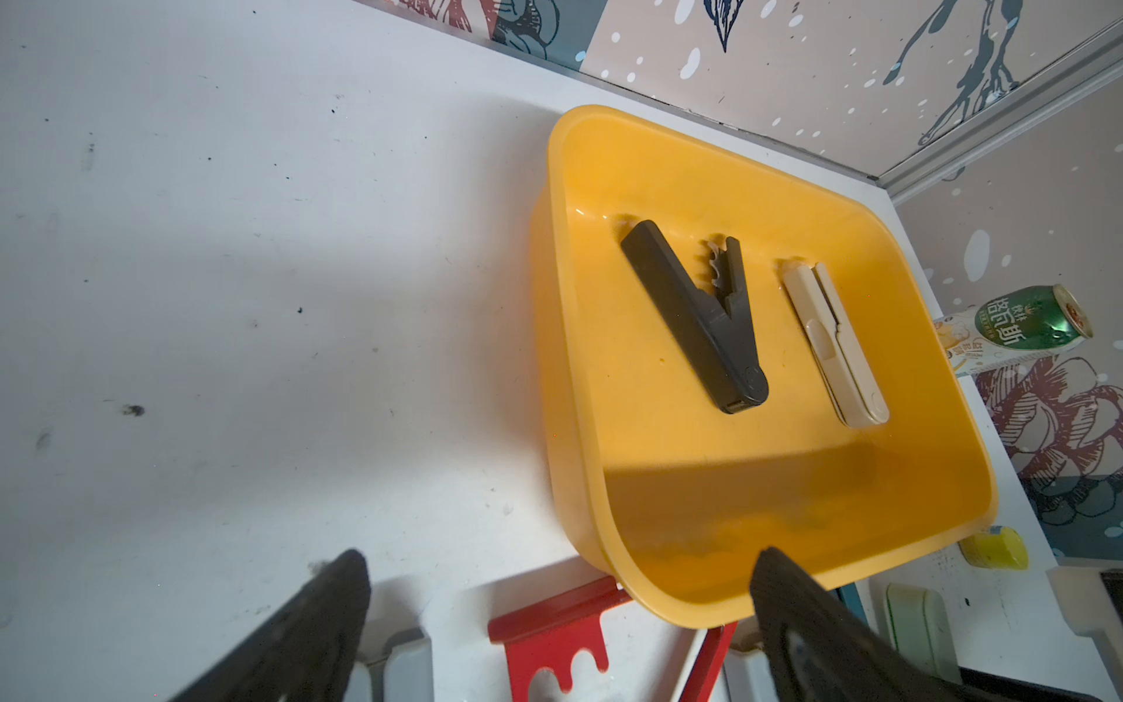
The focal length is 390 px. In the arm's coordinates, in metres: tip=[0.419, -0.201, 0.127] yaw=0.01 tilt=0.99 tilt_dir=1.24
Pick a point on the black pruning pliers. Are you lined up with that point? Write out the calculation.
Black pruning pliers: at (711, 323)
Spot straight below the gripper: (453, 553)
Offset right in the image ≈ 0.151 m
Offset up in the image ≈ 0.128 m
Image right, in the arm's axes = (cos(yaw), sin(yaw)) = (cos(0.01), sin(0.01)) = (1.000, 0.010)
Image up, in the arm's axes = (-sin(yaw), cos(yaw)) = (-0.010, 1.000)
Move = offset right × image right + offset up × image up = 0.151 × (1.000, 0.010) + 0.128 × (-0.010, 1.000) = (0.150, 0.130) m
Goal = tip + move = (0.419, -0.201) + (0.150, 0.130) = (0.569, -0.071) m
Length of the move = √(0.150² + 0.130²) = 0.198 m
Lined up (within 0.02 m)? 0.198 ≥ 0.02, so no
